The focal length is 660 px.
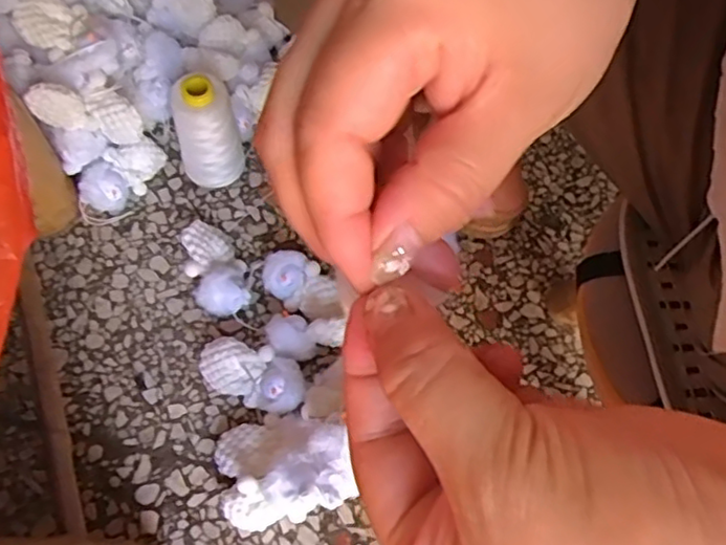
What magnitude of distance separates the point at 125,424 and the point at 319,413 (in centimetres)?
17.3

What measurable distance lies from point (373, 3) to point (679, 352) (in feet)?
1.113

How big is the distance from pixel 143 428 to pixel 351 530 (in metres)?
0.182

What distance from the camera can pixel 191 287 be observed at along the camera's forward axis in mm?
572

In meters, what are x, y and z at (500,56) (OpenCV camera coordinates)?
(0.031, -0.049, 0.148)

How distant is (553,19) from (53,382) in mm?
500

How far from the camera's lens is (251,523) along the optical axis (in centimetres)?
47.7

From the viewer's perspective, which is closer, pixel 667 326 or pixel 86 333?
pixel 667 326

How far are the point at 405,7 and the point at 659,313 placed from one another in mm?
337

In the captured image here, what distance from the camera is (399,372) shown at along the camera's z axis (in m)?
0.138

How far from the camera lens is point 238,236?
595 millimetres

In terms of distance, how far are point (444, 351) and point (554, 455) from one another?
30 millimetres

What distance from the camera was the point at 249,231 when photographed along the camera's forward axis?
59.8cm

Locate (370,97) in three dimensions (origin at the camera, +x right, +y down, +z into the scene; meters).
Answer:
(0.002, -0.038, 0.142)

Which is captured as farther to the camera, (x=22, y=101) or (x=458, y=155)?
(x=22, y=101)

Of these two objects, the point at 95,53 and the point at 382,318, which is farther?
the point at 95,53

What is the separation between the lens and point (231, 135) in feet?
1.843

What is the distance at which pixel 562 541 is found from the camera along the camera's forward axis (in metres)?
0.113

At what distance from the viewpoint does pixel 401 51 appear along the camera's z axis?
0.138 m

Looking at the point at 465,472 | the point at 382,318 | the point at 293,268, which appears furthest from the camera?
the point at 293,268

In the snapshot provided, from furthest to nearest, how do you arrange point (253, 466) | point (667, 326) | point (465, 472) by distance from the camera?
point (253, 466) → point (667, 326) → point (465, 472)

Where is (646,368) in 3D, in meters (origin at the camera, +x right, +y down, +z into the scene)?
(0.173, 0.058, 0.402)

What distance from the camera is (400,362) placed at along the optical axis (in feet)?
0.455
